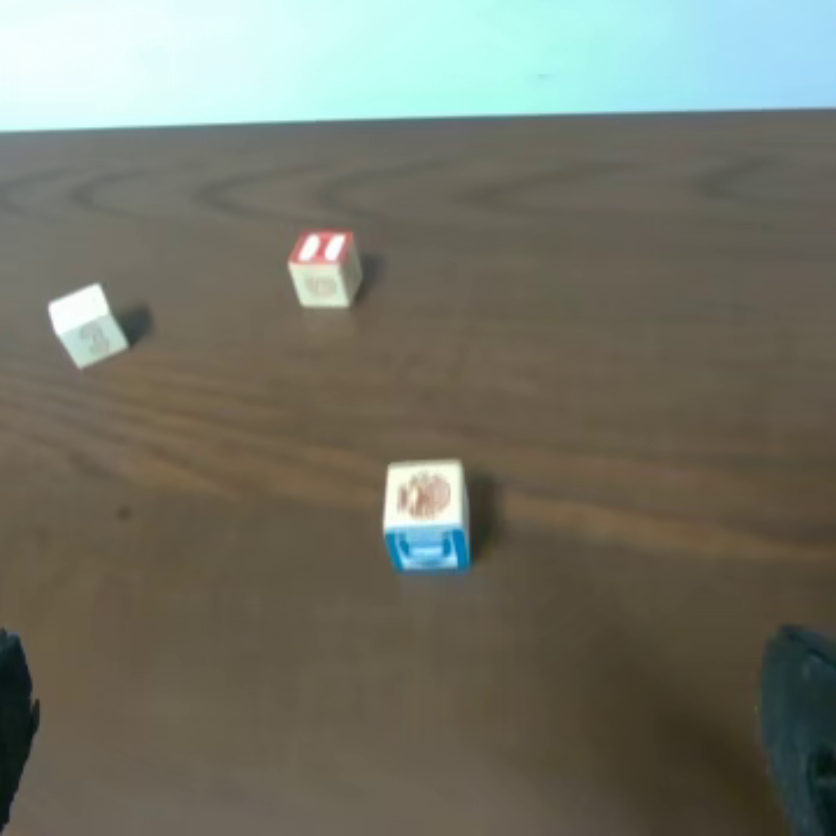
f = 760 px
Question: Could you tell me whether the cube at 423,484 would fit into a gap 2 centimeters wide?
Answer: no

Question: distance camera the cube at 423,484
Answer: It's 28.8 centimeters away.

